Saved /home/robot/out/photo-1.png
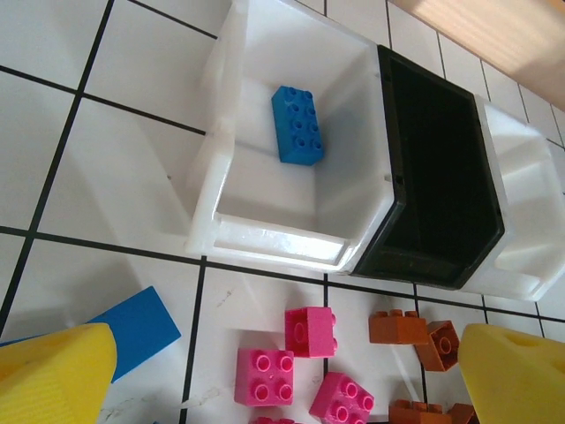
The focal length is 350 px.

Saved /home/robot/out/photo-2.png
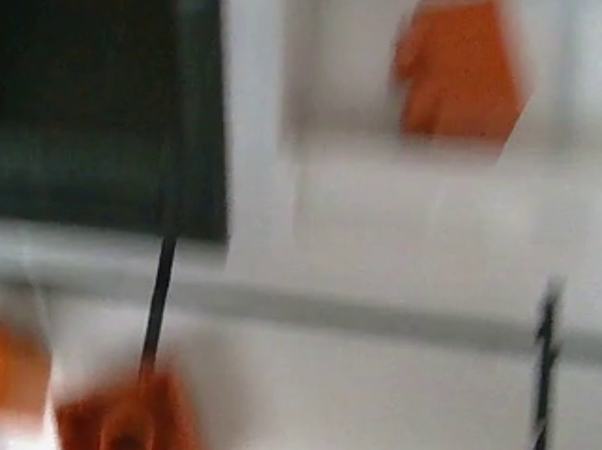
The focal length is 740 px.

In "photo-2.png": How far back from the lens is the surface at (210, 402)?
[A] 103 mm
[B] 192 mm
B
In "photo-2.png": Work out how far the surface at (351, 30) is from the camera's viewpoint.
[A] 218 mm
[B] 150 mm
A
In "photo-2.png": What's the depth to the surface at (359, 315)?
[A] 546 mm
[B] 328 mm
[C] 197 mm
C
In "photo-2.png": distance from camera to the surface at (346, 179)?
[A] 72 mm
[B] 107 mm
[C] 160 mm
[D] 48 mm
C
